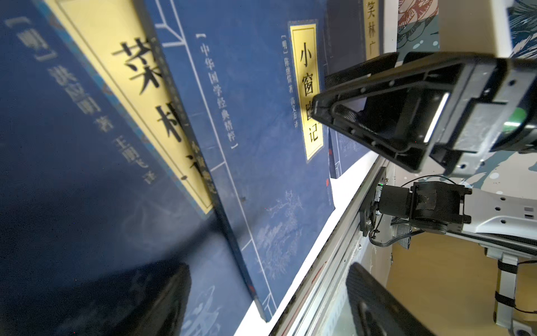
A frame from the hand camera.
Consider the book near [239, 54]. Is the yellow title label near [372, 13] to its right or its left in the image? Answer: Right.
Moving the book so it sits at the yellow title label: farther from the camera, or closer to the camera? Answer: Farther.
